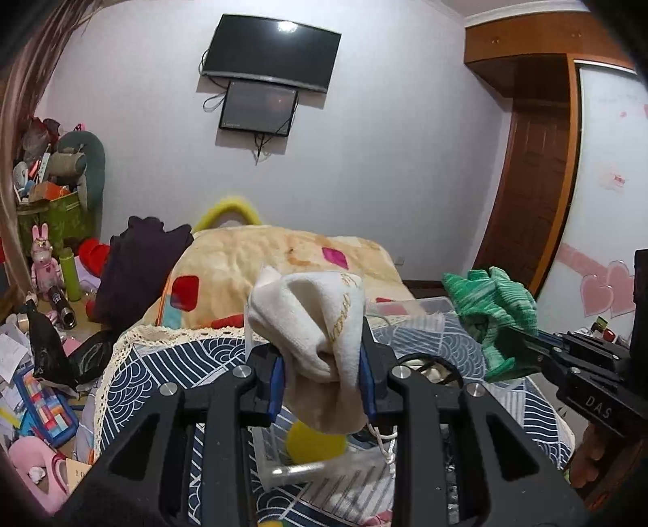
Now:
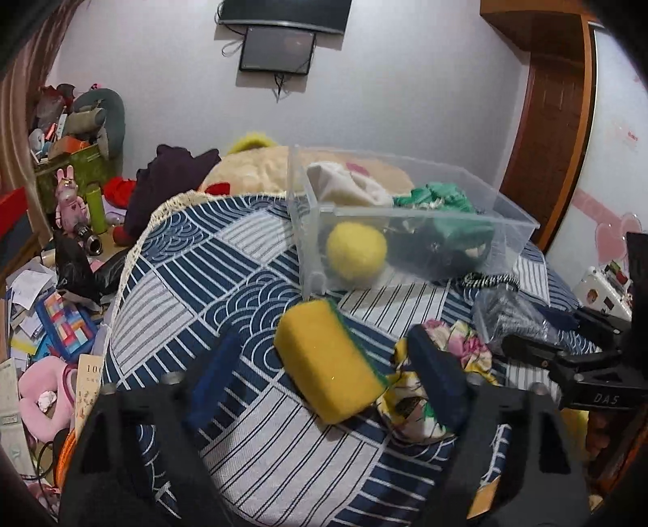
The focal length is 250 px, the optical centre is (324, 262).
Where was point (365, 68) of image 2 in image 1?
[347, 127]
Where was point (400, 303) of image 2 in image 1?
[358, 488]
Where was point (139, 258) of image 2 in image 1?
[106, 411]
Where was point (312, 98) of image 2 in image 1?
[292, 160]
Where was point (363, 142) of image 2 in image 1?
[343, 206]
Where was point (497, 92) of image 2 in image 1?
[479, 143]
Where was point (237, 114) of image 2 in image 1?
[216, 175]
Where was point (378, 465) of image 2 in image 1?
out of view
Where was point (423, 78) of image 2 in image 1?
[406, 135]
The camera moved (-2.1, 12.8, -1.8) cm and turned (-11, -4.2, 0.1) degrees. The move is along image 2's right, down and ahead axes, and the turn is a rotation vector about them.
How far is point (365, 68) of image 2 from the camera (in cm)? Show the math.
Same point in image 1: (347, 127)
Lens distortion: too large to triangulate
Depth by eye ≈ 119.5 cm
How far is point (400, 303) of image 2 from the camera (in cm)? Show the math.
Same point in image 1: (358, 488)
Lens distortion: too large to triangulate
Depth by eye ≈ 19.3 cm
